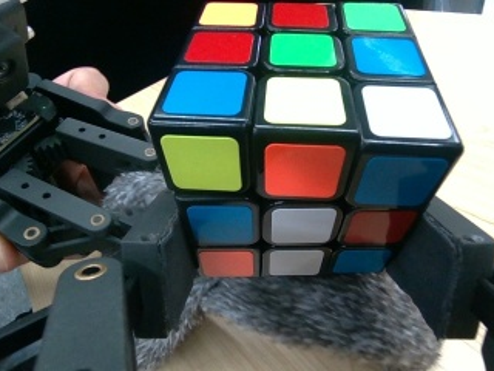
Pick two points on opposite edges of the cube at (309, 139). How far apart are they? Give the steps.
Physical size ≈ 6.0 cm
Opposite edges: (153, 139), (460, 139)
Apparent size = 460 − 153 = 307 px
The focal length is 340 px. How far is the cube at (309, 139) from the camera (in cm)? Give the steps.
Depth = focal length × physical size / apparent size = 340 × 6.0 / 307 = 6.6 cm
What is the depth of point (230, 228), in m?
0.085
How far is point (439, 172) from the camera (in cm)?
6.9
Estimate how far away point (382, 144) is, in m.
0.064
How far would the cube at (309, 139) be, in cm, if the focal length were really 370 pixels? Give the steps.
Depth = focal length × physical size / apparent size = 370 × 6.0 / 307 = 7.2 cm
